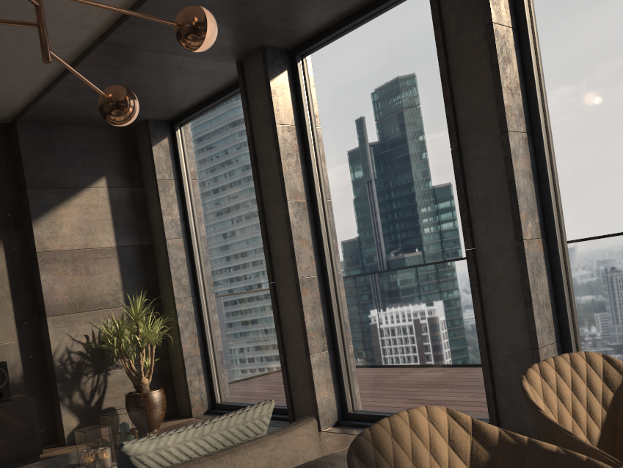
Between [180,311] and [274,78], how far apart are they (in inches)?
100

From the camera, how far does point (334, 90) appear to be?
16.5 feet

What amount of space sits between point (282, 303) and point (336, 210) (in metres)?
0.86

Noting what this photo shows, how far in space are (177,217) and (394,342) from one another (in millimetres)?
2880

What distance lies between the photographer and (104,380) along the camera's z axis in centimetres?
612

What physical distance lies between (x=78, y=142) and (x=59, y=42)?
6.17 ft

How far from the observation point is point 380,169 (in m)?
4.74

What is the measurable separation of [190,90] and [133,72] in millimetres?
711

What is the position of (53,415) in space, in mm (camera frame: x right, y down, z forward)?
(-2439, 1704, 5924)

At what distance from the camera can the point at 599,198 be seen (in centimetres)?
360

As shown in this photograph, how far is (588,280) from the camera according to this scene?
3.65 meters

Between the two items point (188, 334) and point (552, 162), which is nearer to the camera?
point (552, 162)

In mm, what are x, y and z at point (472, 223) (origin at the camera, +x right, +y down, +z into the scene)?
(951, -57, 3871)

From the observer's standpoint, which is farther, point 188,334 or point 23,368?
point 188,334

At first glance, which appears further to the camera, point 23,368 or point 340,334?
point 23,368

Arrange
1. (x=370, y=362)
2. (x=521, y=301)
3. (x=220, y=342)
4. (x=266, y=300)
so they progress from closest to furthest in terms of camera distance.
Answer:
(x=521, y=301) < (x=370, y=362) < (x=266, y=300) < (x=220, y=342)

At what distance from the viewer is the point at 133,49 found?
4.83m

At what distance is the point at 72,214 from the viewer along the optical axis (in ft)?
20.4

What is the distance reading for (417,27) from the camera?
14.6 feet

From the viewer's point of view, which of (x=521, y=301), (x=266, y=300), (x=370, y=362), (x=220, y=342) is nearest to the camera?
(x=521, y=301)

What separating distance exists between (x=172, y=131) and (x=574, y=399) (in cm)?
565

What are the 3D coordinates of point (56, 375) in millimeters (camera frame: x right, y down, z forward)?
(-2355, 1300, 5823)

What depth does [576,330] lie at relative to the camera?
3.70 m
